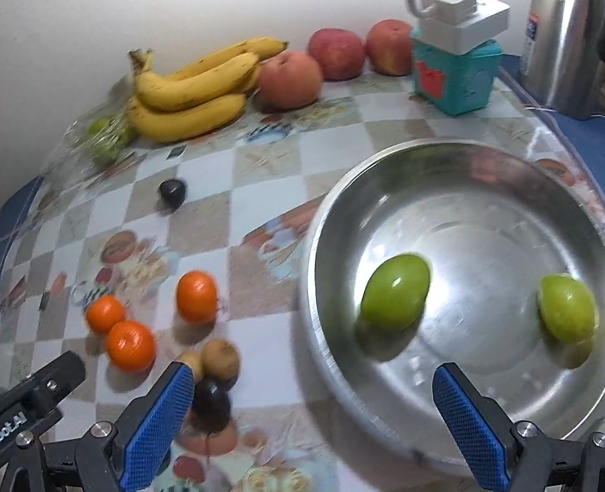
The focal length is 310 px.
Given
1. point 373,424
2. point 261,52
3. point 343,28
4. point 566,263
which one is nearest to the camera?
point 373,424

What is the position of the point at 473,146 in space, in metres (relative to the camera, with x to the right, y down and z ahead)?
(0.137, -0.084, 0.212)

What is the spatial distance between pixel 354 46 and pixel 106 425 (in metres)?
0.41

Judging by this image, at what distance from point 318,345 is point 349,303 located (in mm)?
45

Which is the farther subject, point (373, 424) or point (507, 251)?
point (507, 251)

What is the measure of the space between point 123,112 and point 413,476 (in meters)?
0.49

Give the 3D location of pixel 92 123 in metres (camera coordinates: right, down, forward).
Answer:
(-0.364, -0.226, 0.413)

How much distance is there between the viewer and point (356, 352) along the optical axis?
0.572 ft

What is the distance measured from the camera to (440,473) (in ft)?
0.42

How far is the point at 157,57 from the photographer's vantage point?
1.212ft

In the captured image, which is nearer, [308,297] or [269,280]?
[308,297]

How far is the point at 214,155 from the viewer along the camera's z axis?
0.31m

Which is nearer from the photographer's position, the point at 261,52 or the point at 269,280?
the point at 269,280

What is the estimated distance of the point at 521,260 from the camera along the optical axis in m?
0.19

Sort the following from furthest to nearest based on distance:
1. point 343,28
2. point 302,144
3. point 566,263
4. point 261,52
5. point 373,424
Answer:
point 343,28, point 261,52, point 302,144, point 566,263, point 373,424

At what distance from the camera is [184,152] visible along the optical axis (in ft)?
1.08

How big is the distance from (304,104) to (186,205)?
171mm

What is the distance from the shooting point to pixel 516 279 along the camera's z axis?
0.595 ft

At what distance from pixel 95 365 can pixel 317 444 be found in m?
0.20

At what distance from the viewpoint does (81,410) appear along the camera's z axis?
0.19 meters

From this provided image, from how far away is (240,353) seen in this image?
19.6 centimetres

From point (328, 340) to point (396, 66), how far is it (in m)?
0.34

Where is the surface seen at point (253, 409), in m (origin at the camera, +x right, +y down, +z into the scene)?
(-0.032, 0.103, 0.174)
